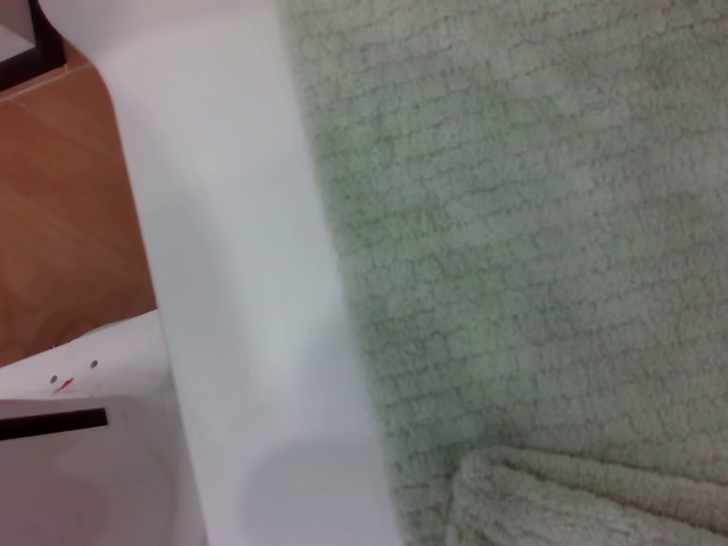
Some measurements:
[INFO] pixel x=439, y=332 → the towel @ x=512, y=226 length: 0.04 m
